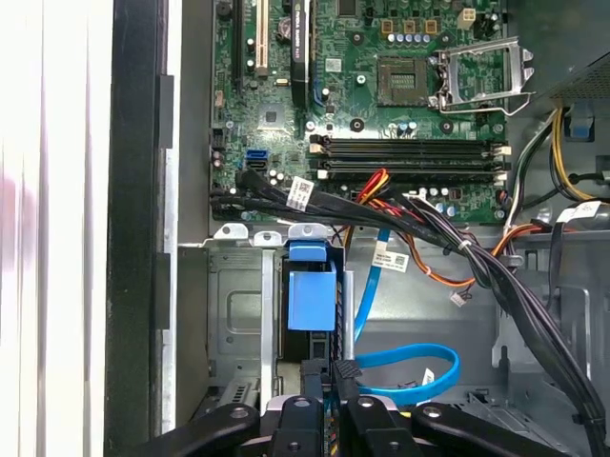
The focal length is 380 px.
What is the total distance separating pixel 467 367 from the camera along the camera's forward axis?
32.5 centimetres

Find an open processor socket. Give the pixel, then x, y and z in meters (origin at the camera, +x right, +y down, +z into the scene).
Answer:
(472, 71), at (0.143, -0.136, 0.316)

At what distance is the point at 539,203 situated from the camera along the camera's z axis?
321 mm

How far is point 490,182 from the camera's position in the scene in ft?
1.028

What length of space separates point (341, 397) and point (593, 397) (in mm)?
154

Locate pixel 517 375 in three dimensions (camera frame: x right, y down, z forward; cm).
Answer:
(17.3, 11.5, 30.2)

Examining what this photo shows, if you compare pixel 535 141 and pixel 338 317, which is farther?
pixel 535 141

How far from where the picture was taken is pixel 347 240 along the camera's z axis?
0.869 feet

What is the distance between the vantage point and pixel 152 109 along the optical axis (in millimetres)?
154

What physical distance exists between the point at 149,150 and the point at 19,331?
0.281 meters

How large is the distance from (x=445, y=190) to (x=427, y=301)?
9.6 centimetres

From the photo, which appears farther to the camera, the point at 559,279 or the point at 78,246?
the point at 78,246

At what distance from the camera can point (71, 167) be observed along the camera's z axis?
33.1cm

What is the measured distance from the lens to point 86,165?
331 mm

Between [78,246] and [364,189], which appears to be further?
[78,246]

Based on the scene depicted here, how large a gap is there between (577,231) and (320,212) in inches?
6.18

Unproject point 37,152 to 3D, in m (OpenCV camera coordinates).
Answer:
(-0.234, -0.071, 0.331)

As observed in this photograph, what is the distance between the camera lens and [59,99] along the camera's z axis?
332 mm

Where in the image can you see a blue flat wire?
(410, 351)
